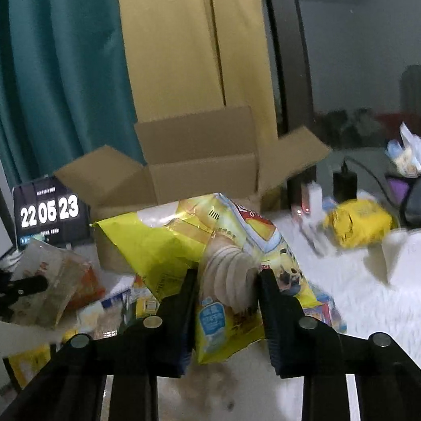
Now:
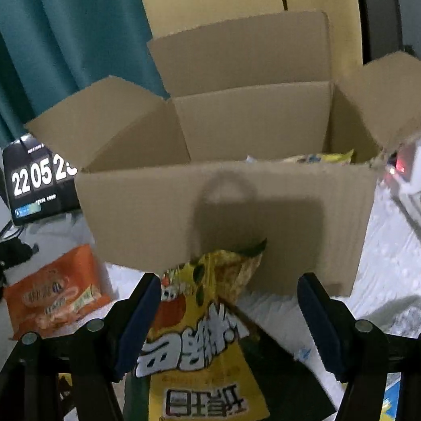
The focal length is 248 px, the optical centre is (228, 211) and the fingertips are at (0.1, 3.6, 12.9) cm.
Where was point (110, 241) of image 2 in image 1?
[116, 252]
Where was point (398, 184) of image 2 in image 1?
[301, 218]
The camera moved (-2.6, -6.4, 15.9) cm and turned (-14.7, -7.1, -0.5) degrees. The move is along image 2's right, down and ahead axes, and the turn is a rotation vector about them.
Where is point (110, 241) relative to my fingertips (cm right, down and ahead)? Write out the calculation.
Same point in image 1: (116, 252)
Lens distortion: significant, but it mostly cancels in the depth
Corrected for the turn = (116, 252) rotated by (14.7, 7.1, 0.5) degrees = (152, 187)
Parallax in y = 187 - 241 = -54 px
Pixels from centre = 187 - 211 = -24 px
Depth = (focal length · move down - pixels from centre · move ahead) / parallax = (248 · (-6.4) - (-24) · 15.9) / (-54) = (-1587.2 - (-381.6)) / (-54) = -1205.6 / (-54) = 22.3 cm
Right of the camera ≈ -11.5 cm
Down from the camera ≈ 3.0 cm
Offset = (right, down, depth) - fingertips = (-11.5, 3.0, 22.3) - (0.1, 3.6, 12.9) = (-11.6, -0.6, 9.4) cm
Between the fingers? no
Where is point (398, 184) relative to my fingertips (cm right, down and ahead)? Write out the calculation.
Same point in image 1: (301, 218)
Lens distortion: too large to triangulate
Depth ≈ 26.7 cm
Right of the camera ≈ 22.1 cm
Down from the camera ≈ -3.6 cm
Offset = (right, down, depth) - fingertips = (22.1, -3.6, 26.7) - (0.1, 3.6, 12.9) = (22.0, -7.2, 13.8) cm
Between the fingers? no
